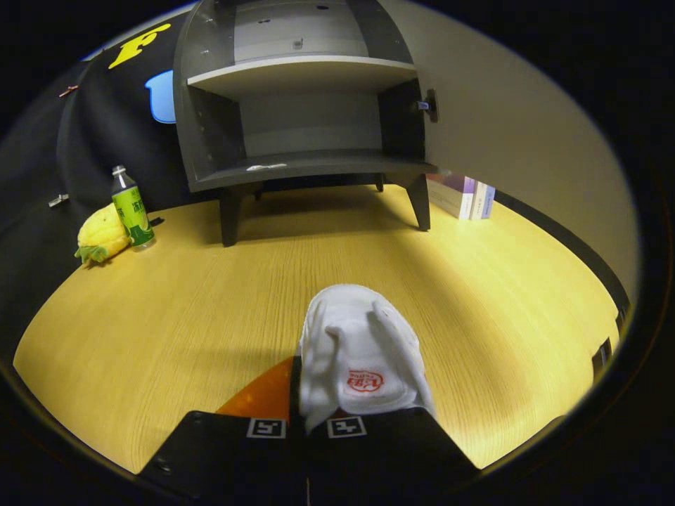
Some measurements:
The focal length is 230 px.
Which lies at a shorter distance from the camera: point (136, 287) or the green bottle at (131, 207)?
point (136, 287)
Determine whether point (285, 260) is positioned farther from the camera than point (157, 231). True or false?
false
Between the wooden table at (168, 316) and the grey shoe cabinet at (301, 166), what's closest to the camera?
the wooden table
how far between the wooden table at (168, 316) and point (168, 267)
approximately 13.4 cm
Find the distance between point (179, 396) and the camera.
approximately 11.7 cm
